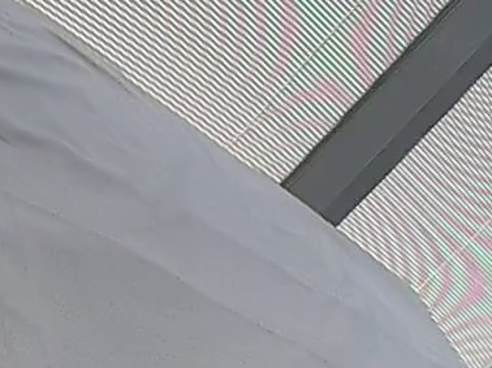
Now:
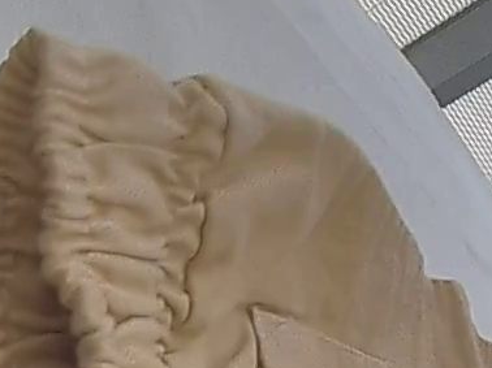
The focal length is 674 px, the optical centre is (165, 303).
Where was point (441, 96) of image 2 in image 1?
[338, 212]
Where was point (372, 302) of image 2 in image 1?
out of view
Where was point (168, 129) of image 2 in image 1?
out of view
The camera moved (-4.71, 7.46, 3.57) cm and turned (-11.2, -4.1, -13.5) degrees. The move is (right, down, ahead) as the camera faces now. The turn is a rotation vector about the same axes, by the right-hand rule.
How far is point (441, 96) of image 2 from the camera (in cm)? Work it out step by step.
Match in image 1: (338, 212)
Lens distortion: too large to triangulate
Depth ≈ 136.9 cm
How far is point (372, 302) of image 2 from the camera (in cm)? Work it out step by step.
Match in image 1: out of view, so can't triangulate
Depth ≈ 21.8 cm
